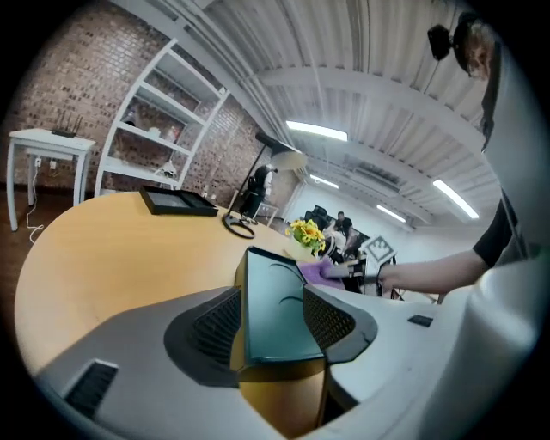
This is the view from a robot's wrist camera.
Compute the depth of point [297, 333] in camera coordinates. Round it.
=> ~14 cm
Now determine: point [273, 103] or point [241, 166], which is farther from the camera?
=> Point [241, 166]
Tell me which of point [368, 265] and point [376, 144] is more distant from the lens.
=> Point [376, 144]
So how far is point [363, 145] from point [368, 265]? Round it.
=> ~340 cm
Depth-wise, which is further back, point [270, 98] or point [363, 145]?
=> Point [363, 145]
